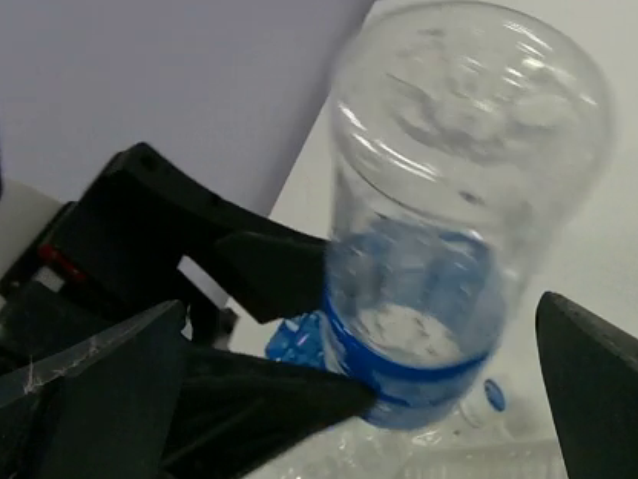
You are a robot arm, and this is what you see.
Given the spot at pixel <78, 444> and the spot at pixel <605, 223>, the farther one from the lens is the spot at pixel <605, 223>.
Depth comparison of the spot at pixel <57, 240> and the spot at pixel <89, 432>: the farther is the spot at pixel <57, 240>.
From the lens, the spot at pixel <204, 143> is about 81.6 cm away.
